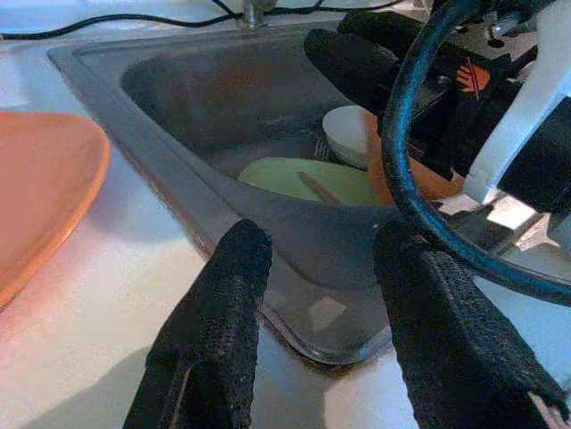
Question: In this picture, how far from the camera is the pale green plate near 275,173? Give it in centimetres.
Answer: It's roughly 50.9 cm from the lens.

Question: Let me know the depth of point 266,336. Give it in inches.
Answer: Close to 4.8 in.

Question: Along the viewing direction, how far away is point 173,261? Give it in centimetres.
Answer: Around 15.1 cm.

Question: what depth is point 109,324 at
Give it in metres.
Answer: That's 0.125 m.

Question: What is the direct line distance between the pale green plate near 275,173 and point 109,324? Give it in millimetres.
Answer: roughly 398 mm

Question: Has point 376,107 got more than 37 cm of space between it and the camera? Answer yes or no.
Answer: No

